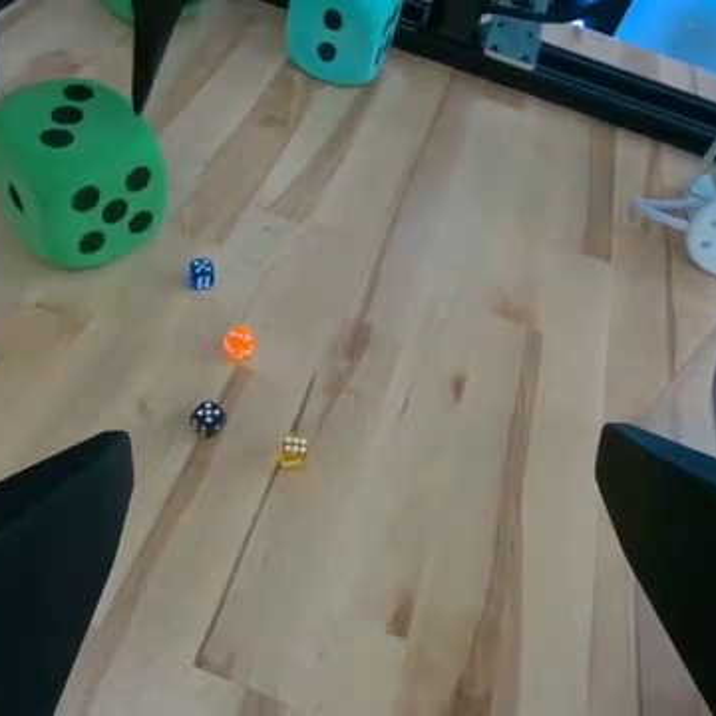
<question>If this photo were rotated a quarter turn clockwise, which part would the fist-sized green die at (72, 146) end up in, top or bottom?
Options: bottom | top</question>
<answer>top</answer>
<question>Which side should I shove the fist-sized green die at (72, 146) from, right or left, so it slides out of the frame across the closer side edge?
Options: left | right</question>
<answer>right</answer>
